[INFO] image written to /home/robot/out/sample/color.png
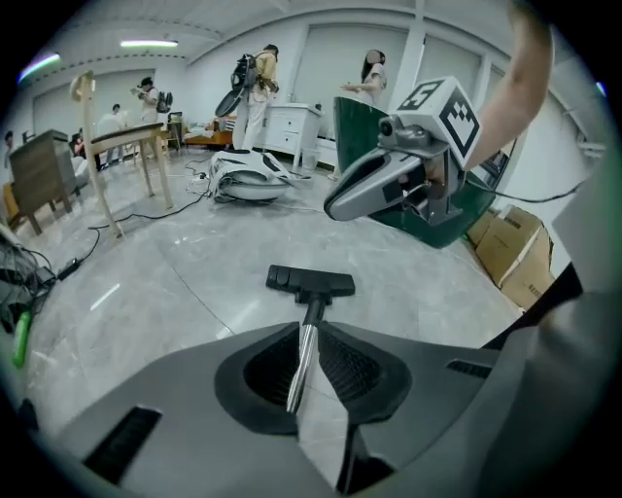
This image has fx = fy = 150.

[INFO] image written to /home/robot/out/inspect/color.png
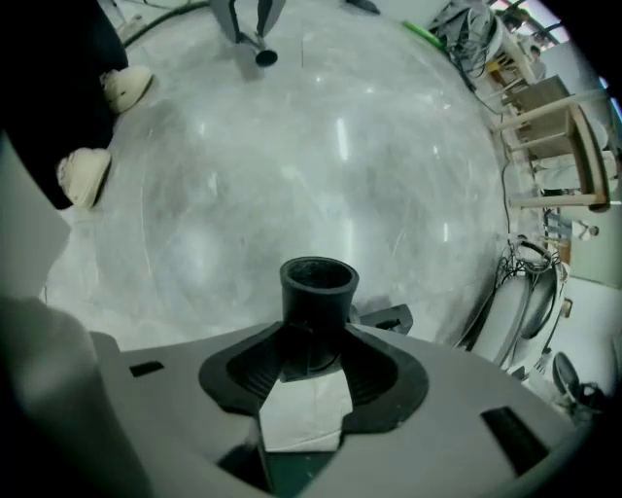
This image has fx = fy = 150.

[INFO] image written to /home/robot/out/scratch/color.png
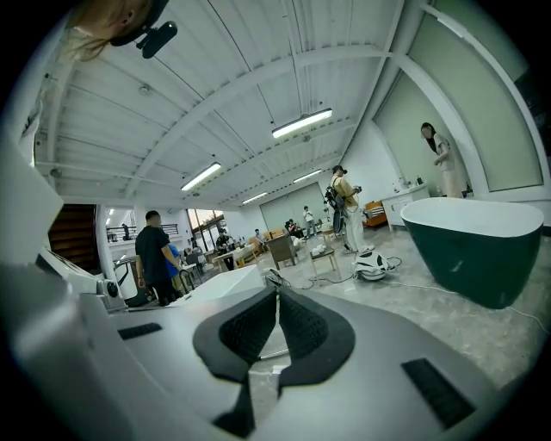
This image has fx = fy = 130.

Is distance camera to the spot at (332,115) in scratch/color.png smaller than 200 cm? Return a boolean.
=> False
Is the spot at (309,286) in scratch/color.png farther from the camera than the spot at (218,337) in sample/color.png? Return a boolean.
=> True
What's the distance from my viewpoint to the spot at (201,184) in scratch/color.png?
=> 347.4 cm
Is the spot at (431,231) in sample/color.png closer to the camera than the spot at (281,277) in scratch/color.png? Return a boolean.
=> True
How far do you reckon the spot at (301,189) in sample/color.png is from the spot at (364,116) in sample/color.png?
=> 63.9 cm
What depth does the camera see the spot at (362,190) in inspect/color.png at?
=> 18.4 cm
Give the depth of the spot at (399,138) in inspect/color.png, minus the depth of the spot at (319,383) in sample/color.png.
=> -4.8 cm
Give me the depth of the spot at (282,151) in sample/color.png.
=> 179.9 cm
